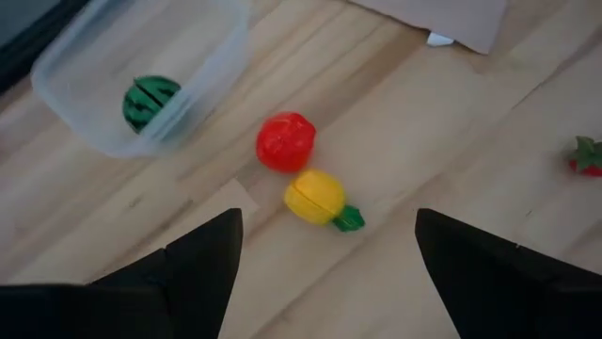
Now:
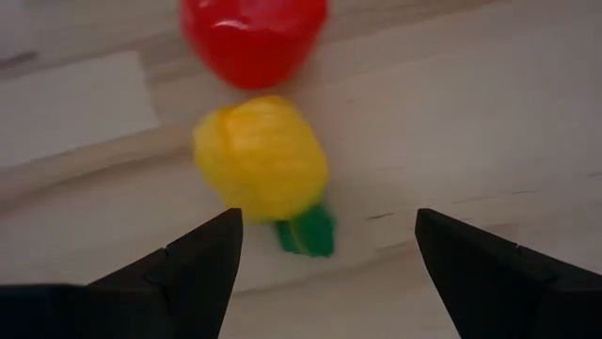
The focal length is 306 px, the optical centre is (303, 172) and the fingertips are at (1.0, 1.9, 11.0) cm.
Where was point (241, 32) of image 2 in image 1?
[284, 151]
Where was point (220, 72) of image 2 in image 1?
[278, 168]
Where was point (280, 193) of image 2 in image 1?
[330, 204]
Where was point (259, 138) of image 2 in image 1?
[313, 186]
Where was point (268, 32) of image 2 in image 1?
[295, 147]
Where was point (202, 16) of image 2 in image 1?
[268, 150]
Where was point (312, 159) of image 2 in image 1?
[337, 187]
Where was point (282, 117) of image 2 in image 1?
[318, 175]
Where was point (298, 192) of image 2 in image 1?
[337, 201]
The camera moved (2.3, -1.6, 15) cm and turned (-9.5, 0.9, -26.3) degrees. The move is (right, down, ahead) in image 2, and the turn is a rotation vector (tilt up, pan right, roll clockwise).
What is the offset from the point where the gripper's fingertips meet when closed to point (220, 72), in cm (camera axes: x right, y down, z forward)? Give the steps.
In image 1: (278, 168)
Lens distortion: small
Without the rotation = (278, 168) rotated by (9.5, -0.9, 26.3) degrees = (289, 106)
Shift in x = 289 − 220 = 69 px
Pixels from centre = 289 − 303 = -14 px
Depth = (focal length × move right − pixels from centre × move ahead) ÷ shift = (306 × 2.3 − (-14) × 15) ÷ 69 = (703.8 − (-210)) ÷ 69 = 913.8 ÷ 69 = 13.2 cm
Right of the camera = (x − centre x) × depth ÷ focal length = (220 − 303) × 13.2 ÷ 306 = -3.6 cm
Down from the camera = (y − centre y) × depth ÷ focal length = (72 − 172) × 13.2 ÷ 306 = -4.3 cm
Offset = (right, down, depth) − fingertips = (-3.6, -4.3, 13.2) − (1.0, 1.9, 11.0) = (-4.6, -6.2, 2.2) cm
Would closing now pinch that exact spot? no
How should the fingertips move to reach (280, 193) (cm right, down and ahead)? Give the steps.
In image 1: (330, 204)
Lens distortion: small
Without the rotation = (330, 204) rotated by (9.5, -0.9, 26.3) degrees = (320, 162)
Shift in x = 320 − 280 = 40 px
Pixels from centre = 320 − 303 = 17 px
Depth = (focal length × move right − pixels from centre × move ahead) ÷ shift = (306 × 2.3 − 17 × 15) ÷ 40 = (703.8 − 255) ÷ 40 = 448.8 ÷ 40 = 11.2 cm
Right of the camera = (x − centre x) × depth ÷ focal length = (280 − 303) × 11.2 ÷ 306 = -0.8 cm
Down from the camera = (y − centre y) × depth ÷ focal length = (193 − 172) × 11.2 ÷ 306 = 0.8 cm
Offset = (right, down, depth) − fingertips = (-0.8, 0.8, 11.2) − (1.0, 1.9, 11.0) = (-1.8, -1.1, 0.2) cm
Would closing now pinch that exact spot? maybe
